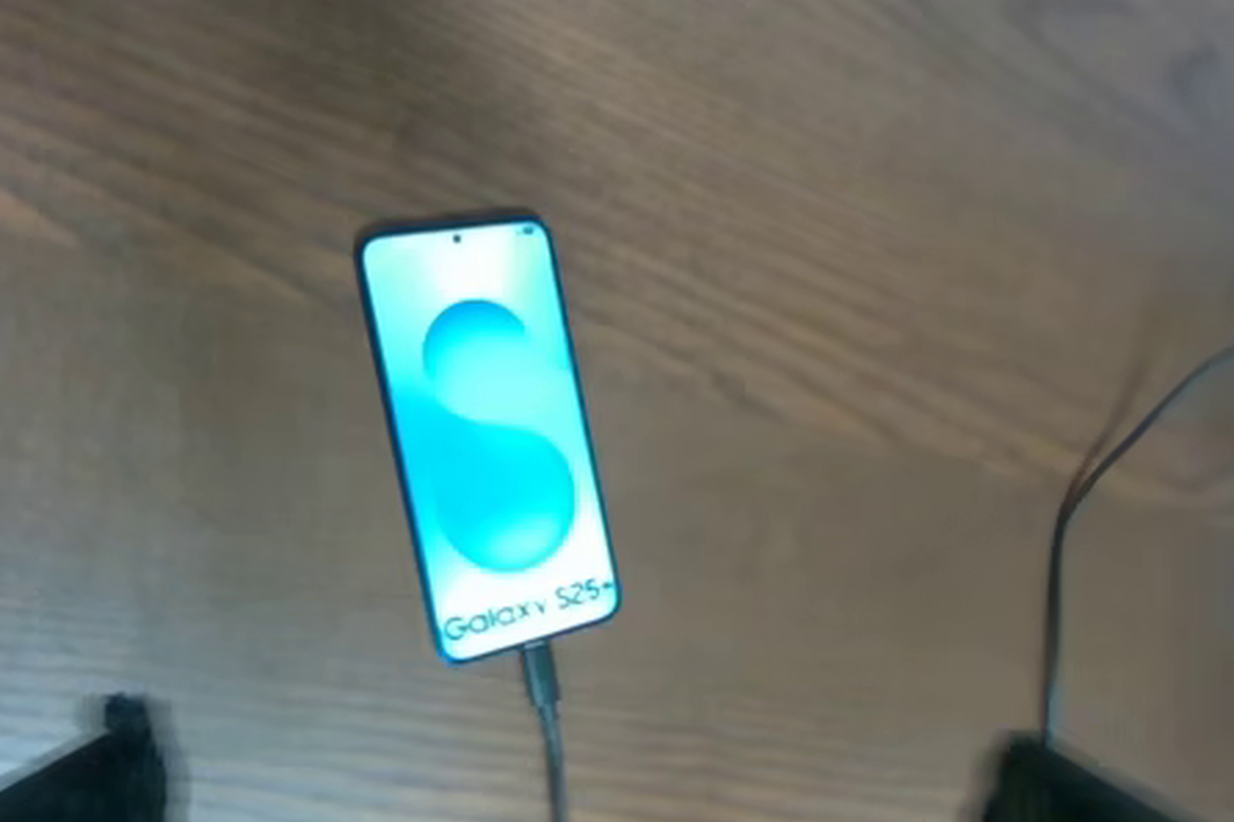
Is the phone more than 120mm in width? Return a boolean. False
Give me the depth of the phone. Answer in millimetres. Depth: 327mm.
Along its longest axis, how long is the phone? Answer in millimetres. close to 160mm
